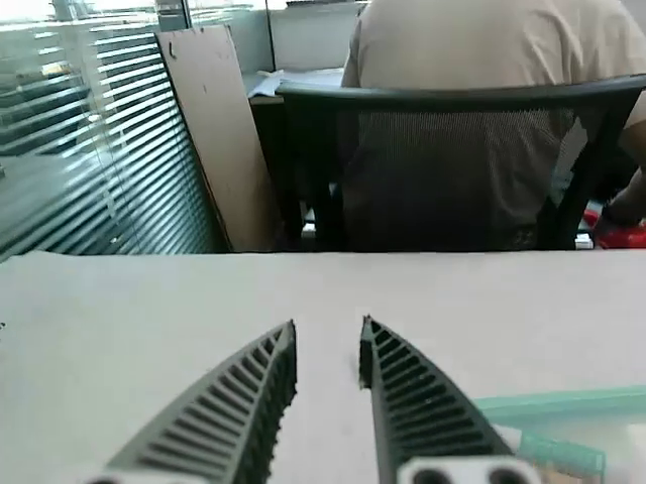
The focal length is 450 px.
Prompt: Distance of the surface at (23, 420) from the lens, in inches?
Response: 15.0in

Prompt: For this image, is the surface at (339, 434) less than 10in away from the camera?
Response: No

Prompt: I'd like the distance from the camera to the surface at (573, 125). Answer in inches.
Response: 24.8in

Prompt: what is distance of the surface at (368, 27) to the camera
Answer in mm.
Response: 695mm

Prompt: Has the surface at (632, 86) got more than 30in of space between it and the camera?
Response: No

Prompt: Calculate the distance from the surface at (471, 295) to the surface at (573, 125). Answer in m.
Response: 0.329m

